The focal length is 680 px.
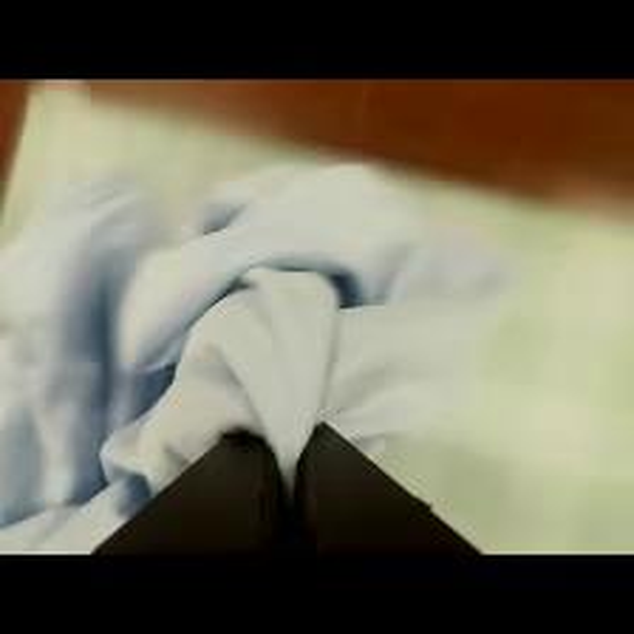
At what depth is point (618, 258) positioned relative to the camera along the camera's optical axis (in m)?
0.400

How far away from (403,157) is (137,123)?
169mm

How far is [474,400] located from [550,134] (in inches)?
6.67

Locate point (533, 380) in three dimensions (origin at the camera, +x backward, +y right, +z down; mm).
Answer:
(-388, 136, 30)

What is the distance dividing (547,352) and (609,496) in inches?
3.55

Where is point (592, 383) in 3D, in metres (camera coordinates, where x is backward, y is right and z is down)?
(-0.388, 0.170, 0.032)

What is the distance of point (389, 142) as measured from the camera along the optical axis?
0.416 metres

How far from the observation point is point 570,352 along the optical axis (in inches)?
15.39

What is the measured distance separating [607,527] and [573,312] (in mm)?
124

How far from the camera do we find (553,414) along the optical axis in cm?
38.6

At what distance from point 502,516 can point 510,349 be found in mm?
94

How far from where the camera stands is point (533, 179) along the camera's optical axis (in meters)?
0.408

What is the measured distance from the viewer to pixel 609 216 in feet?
1.325

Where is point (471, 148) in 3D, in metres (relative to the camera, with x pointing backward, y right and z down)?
(-0.413, 0.107, -0.109)

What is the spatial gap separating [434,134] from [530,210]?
0.244ft

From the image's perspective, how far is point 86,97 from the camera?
439mm

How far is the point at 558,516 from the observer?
0.380 m

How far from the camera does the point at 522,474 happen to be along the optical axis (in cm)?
38.1
